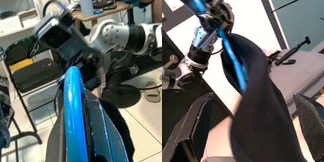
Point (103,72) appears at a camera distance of 0.328 metres.
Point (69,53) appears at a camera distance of 0.307 metres.
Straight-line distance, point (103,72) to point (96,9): 1.255 metres.
